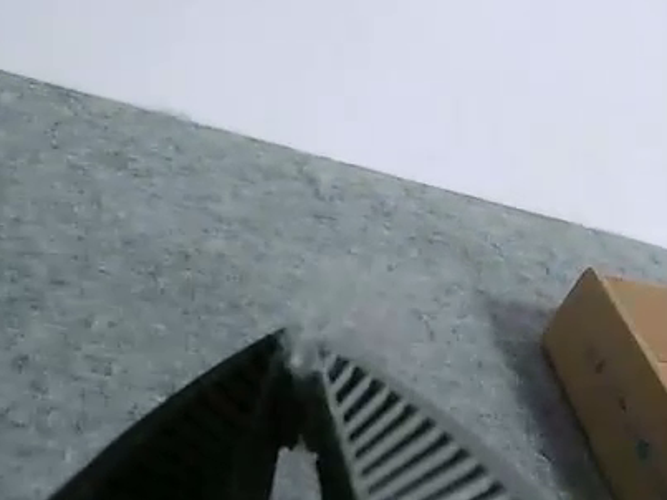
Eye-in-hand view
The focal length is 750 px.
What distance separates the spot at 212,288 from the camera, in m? 0.321 m
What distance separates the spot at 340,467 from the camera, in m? 0.101 m
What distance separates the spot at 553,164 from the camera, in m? 0.485 m
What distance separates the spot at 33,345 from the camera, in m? 0.263 m
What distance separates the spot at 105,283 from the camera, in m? 0.300 m
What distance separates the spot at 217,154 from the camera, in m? 0.410 m
